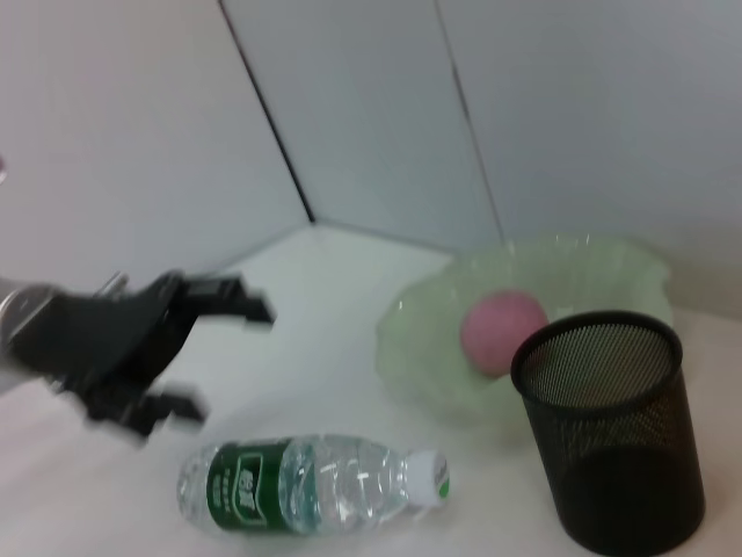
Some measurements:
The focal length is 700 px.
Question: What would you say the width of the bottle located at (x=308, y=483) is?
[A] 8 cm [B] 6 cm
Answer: [B] 6 cm

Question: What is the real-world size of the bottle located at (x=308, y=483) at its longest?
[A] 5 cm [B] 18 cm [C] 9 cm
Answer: [B] 18 cm

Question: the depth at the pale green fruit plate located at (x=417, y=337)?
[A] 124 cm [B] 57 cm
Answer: [B] 57 cm

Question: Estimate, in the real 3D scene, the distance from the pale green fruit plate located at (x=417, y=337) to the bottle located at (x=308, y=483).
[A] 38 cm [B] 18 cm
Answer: [B] 18 cm

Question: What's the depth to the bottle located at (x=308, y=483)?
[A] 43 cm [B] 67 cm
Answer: [A] 43 cm

